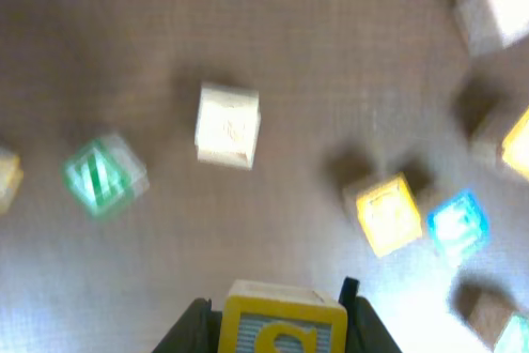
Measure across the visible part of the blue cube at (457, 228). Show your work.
Actual size ~ 3.2 cm
Edge pixels: (436, 243), (483, 212)
Size in pixels = sqrt((483 - 436)**2 + (243 - 212)**2) = 56 px
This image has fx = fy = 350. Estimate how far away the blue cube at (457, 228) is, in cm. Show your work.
Depth = focal length * actual size / size in pixels = 350 * 3.2 / 56 = 20.0 cm
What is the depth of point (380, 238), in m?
0.20
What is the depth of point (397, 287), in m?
0.24
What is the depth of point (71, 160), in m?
0.22
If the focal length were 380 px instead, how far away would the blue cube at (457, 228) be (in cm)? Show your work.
Depth = focal length * actual size / size in pixels = 380 * 3.2 / 56 = 21.7 cm
